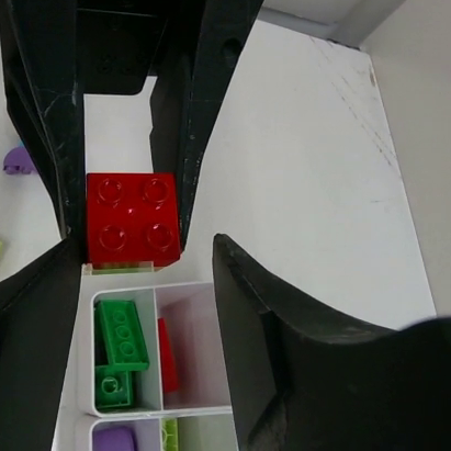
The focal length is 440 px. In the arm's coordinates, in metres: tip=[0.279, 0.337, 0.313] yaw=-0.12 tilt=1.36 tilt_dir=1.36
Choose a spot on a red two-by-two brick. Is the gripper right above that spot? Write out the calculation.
Red two-by-two brick: at (132, 206)
Spot straight below the gripper: (147, 246)
Offset right in the picture: about -0.007 m
Offset up in the picture: about 0.013 m
Picture right, in the arm's axes = (cos(yaw), sin(yaw)) = (cos(-0.12), sin(-0.12)) = (0.993, -0.120)
Picture up, in the arm's axes = (-sin(yaw), cos(yaw)) = (0.120, 0.993)
Move = offset right * picture right + offset up * picture up = -0.007 * (0.993, -0.120) + 0.013 * (0.120, 0.993) = (-0.005, 0.014) m
Goal = tip + move = (0.279, 0.337) + (-0.005, 0.014) = (0.274, 0.351) m
Distance to move = sqrt((-0.005)^2 + 0.014^2) = 0.015 m
Lined up (within 0.02 m)? 0.015 < 0.02, so yes
